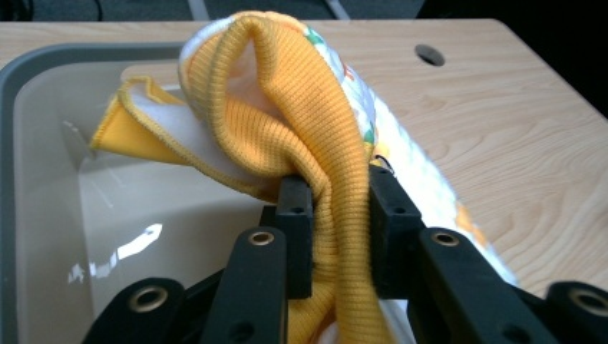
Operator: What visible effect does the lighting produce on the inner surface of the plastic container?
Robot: Bright, glossy reflections
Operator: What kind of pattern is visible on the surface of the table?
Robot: A light wood grain
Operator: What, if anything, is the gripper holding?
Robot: The gripper is holding a bunched-up piece of yellow and white fabric.
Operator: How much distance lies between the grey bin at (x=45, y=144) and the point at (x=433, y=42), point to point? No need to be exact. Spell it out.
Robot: four hundred ninety-four millimetres
